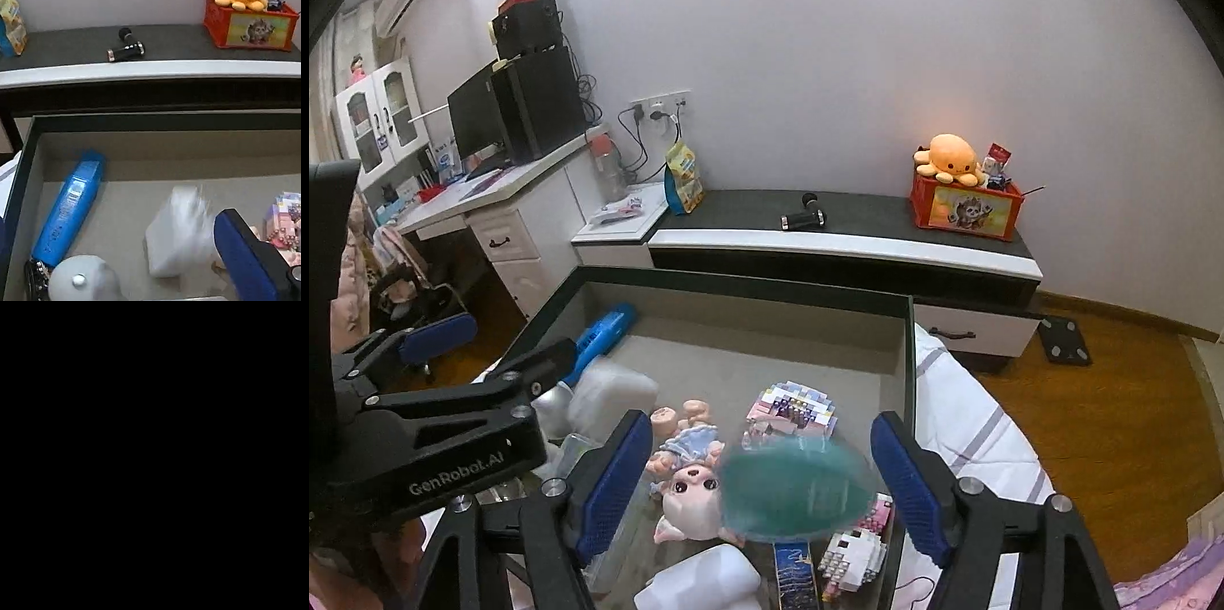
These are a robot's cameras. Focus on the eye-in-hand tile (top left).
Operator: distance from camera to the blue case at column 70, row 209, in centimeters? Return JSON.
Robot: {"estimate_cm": 21}
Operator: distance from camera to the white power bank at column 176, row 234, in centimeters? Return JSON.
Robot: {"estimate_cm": 18}
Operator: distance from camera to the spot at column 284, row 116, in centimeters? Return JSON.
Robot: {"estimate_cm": 24}
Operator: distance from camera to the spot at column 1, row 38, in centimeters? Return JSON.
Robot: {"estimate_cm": 90}
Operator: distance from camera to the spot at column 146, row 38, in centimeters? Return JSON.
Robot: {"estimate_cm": 104}
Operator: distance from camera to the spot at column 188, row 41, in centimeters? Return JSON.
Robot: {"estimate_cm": 104}
